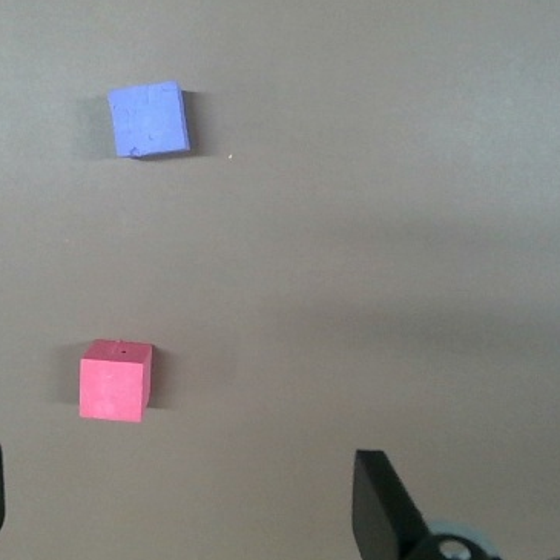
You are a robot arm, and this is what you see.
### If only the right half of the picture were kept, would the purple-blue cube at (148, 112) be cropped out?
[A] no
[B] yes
B

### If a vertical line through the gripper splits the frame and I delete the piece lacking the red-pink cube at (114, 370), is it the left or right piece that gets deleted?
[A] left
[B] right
B

